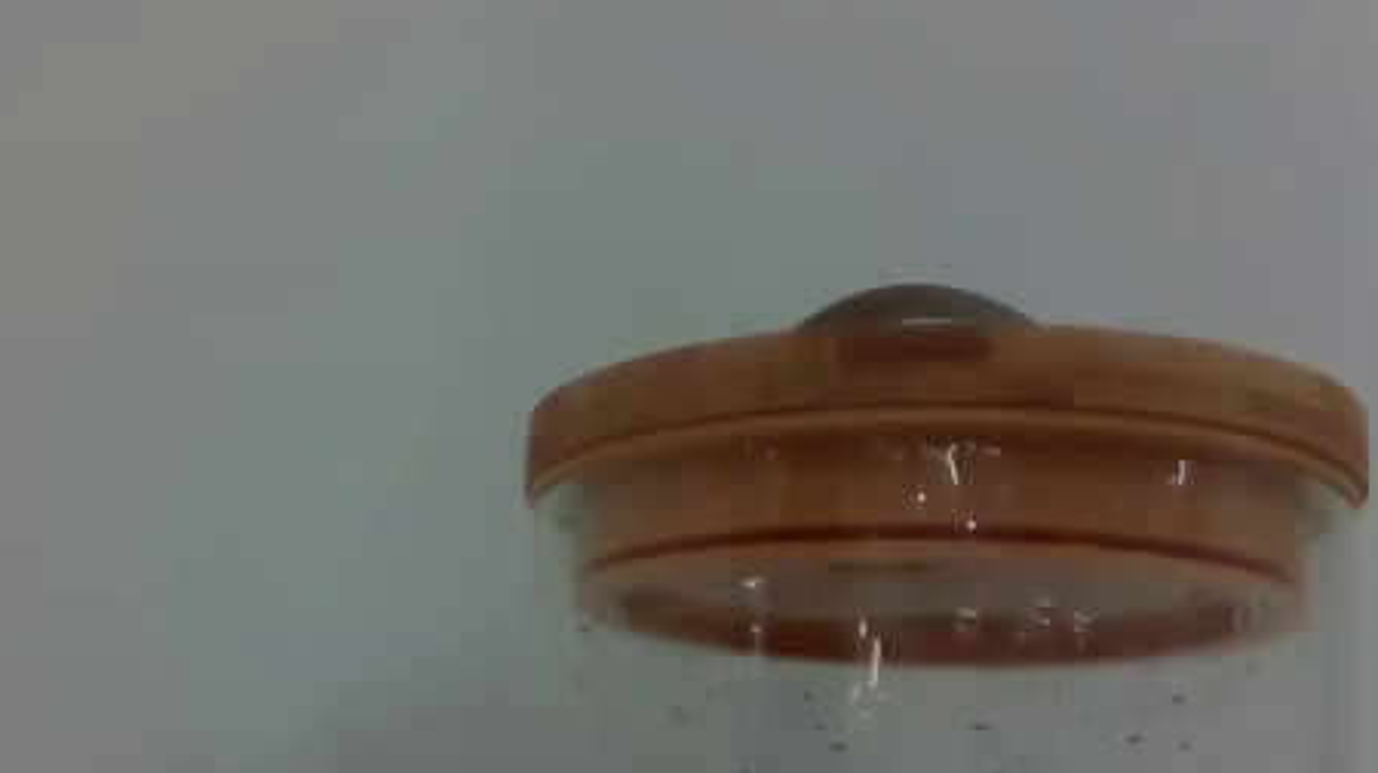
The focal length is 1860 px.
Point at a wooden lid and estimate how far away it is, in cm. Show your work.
Location: (891, 354)
Endpoints: (557, 391), (1349, 394)
Apparent size = sqrt((1349 - 557)**2 + (394 - 391)**2) = 792 px
Real size ~ 12.7 cm
Distance = focal length * real size / apparent size = 1860 * 12.7 / 792 = 29.8 cm
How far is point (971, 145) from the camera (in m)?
0.50
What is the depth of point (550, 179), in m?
0.48
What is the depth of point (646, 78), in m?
0.48
